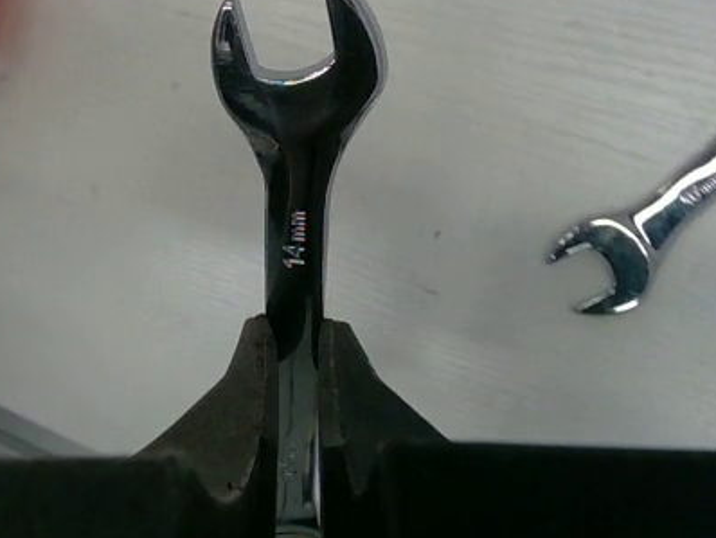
Prompt: Could you estimate how far the point at (22,416) is from the camera?
Response: 31.3 cm.

Prompt: Work out how far the point at (143,146) is from the point at (335,193).
Response: 8.4 cm.

Prompt: Give a pixel on a wrench, and its distance along the optical axis in cm. Don't guess: give N/A if it isn't shown.
Response: (294,152), 12.5 cm

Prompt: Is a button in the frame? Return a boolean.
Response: False

